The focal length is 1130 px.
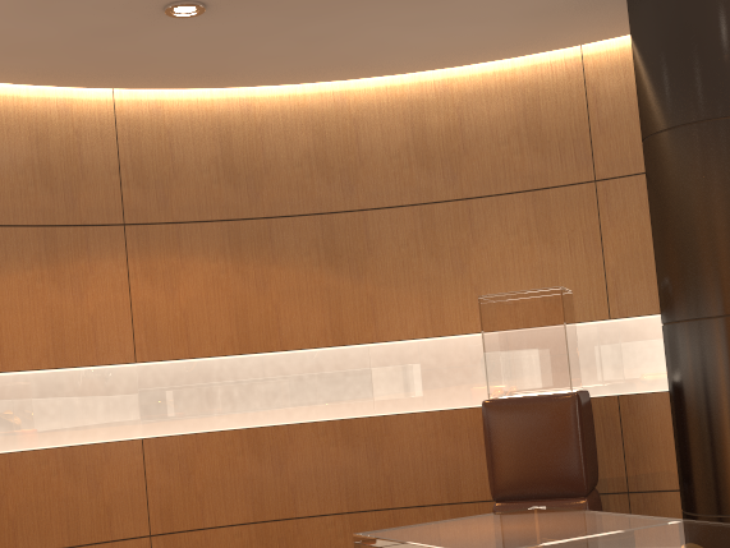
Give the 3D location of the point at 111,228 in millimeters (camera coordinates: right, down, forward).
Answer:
(-1351, -246, 6005)

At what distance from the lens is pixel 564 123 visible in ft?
20.5

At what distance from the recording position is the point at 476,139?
6358 mm

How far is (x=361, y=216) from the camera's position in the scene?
6.36 m

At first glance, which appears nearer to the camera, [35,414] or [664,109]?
[664,109]

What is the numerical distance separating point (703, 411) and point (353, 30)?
2.38 m

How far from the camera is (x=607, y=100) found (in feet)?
20.3

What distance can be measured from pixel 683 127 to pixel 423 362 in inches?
78.9

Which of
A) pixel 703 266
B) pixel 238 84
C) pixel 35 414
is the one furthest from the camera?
pixel 238 84

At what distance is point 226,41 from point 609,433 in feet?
9.29

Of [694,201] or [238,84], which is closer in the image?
[694,201]

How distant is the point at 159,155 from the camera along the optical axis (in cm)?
617

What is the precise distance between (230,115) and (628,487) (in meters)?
2.94

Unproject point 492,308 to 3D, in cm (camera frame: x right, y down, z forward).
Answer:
(61, 17, 548)

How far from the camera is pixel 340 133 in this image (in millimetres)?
6400

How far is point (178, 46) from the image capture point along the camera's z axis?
5.43 m

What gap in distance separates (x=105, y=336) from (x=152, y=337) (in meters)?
0.26

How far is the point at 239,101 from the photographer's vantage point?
20.8 feet

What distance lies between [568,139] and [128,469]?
9.65 ft

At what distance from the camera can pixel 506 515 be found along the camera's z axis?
3103mm

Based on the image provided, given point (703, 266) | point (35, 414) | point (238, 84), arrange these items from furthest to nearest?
point (238, 84)
point (35, 414)
point (703, 266)

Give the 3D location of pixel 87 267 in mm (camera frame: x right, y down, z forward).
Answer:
(-1461, -34, 5912)

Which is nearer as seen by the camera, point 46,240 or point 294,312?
point 46,240
